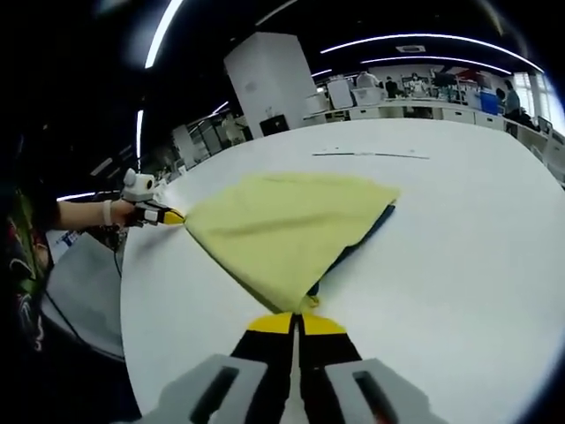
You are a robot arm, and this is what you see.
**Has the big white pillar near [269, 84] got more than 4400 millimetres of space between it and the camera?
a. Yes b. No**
b

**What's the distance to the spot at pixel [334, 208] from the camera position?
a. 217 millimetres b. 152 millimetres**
a

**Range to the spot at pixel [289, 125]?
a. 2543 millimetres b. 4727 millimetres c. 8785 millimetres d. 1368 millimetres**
a

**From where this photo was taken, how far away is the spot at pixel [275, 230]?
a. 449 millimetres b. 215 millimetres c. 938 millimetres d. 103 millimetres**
b

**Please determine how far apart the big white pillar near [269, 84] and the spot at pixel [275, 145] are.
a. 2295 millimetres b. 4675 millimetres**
a

